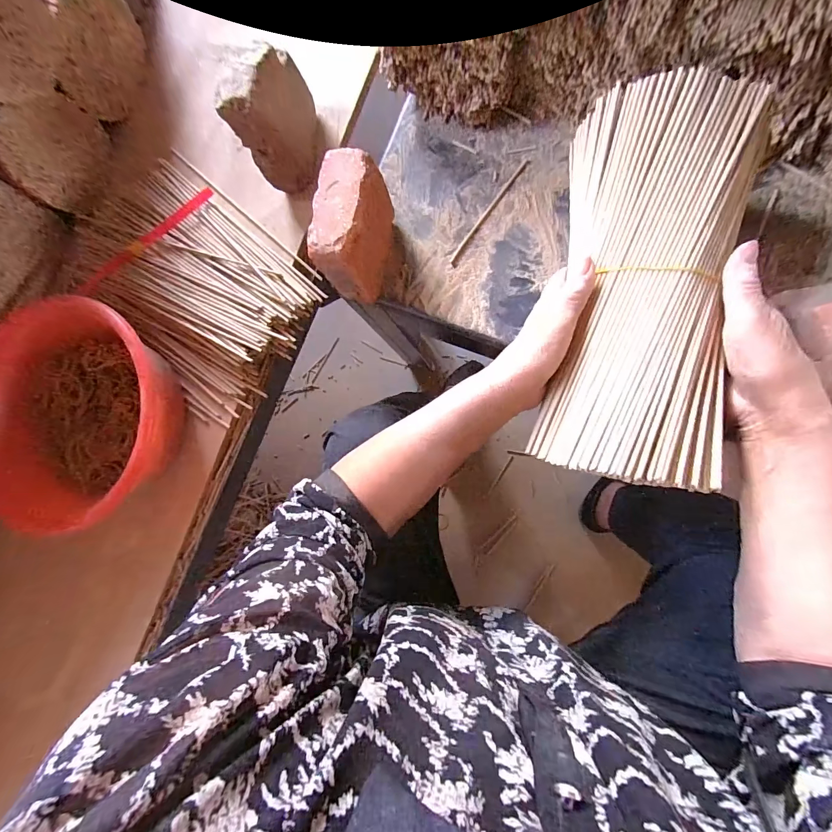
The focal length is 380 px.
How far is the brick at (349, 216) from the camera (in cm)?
42.6
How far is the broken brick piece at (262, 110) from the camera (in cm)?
44.2
